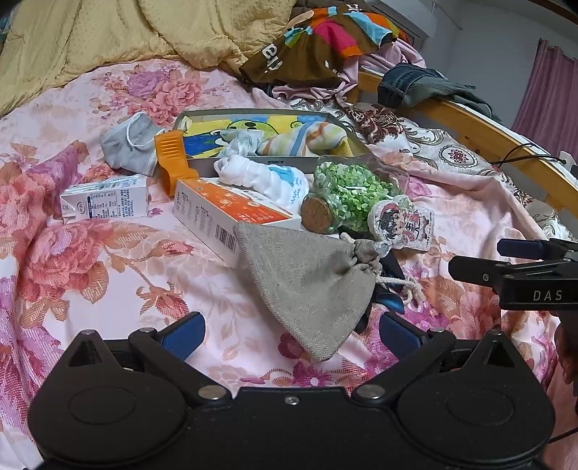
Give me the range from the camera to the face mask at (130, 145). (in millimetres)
318 mm.
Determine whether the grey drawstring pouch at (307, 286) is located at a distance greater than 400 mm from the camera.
No.
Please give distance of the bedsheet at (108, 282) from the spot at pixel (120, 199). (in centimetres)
12 cm.
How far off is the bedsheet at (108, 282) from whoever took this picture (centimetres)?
18 cm.
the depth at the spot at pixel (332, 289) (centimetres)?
21 cm.
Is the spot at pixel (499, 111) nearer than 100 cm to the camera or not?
No.
